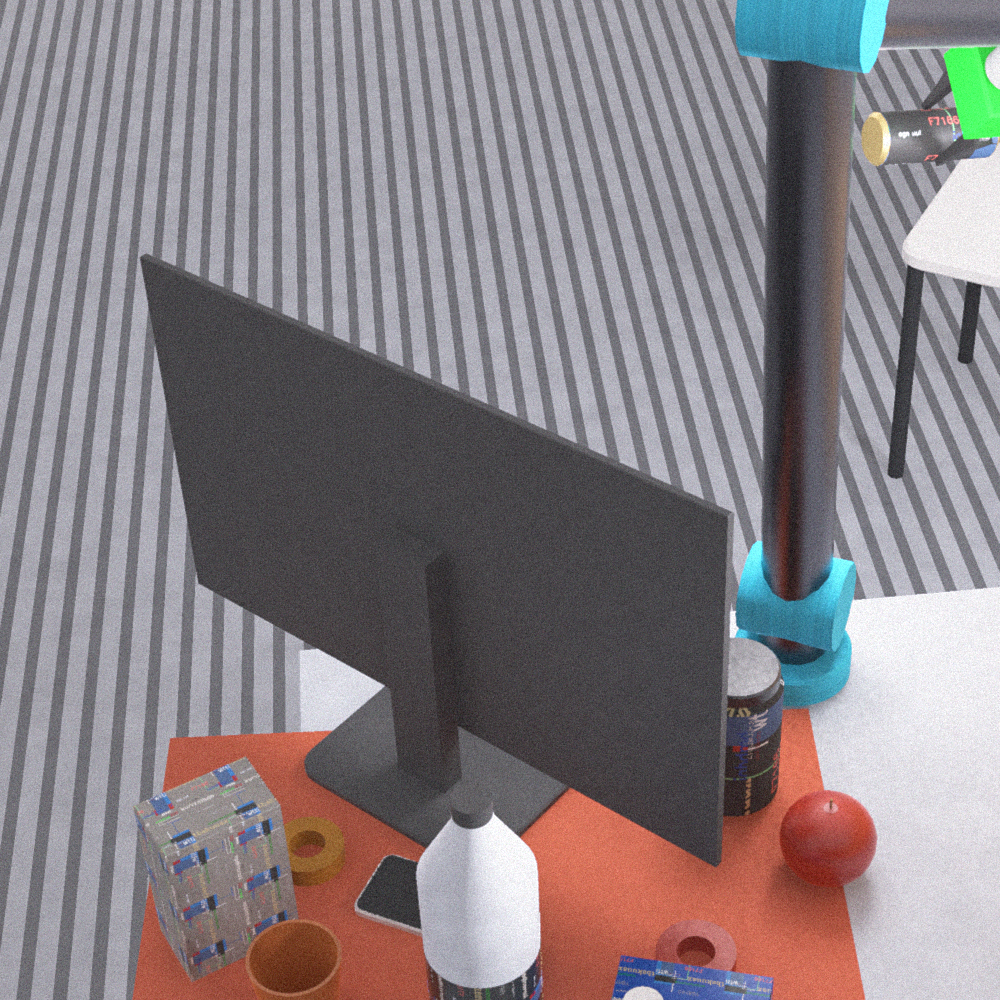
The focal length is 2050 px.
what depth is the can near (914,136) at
205 cm

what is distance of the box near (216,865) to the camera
165 cm

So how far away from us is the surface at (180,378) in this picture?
182 cm

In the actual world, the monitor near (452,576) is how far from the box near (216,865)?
30 cm

